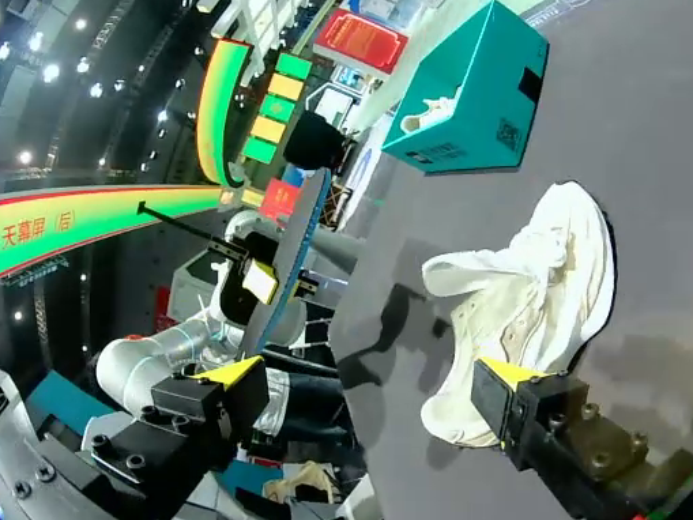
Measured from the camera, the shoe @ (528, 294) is 19.6cm away.
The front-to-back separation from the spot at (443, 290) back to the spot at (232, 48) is 482.4cm.
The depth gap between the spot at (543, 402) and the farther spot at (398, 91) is 472.1cm.
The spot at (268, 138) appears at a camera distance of 670.5cm.
